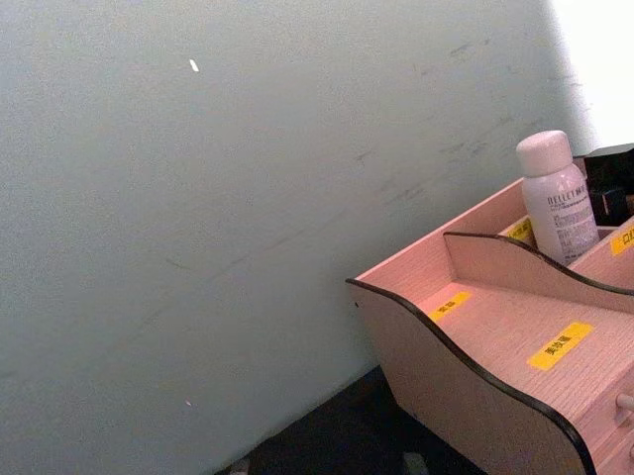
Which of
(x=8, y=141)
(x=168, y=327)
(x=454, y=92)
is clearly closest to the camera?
(x=8, y=141)

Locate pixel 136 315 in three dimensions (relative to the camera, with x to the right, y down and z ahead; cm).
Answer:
(-16.6, 7.6, 35.3)

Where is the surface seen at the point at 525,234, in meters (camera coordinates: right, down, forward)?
(0.200, 0.002, 0.376)

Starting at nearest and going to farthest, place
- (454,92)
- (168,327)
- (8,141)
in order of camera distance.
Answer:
1. (8,141)
2. (168,327)
3. (454,92)

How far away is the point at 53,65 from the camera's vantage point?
30.6 centimetres

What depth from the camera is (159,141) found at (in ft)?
1.10

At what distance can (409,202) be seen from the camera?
1.391ft

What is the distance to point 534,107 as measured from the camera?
455 mm

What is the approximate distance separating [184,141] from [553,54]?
0.42 meters

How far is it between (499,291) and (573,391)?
0.356 feet

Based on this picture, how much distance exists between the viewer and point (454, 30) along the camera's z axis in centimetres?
40.4

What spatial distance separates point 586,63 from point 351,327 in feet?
1.39

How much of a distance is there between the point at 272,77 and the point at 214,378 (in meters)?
0.30

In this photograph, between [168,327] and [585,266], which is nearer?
[585,266]

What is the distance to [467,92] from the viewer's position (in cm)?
42.2

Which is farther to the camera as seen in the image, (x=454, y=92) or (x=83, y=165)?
(x=454, y=92)

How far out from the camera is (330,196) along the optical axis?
39.4 centimetres

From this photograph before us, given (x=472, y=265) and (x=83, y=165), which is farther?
(x=472, y=265)

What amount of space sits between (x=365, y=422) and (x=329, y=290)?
13.8 centimetres

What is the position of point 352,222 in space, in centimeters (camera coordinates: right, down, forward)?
(3.5, -1.0, 40.6)

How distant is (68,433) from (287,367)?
211 mm

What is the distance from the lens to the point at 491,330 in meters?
0.32

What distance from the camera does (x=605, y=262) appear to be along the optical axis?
0.32 m
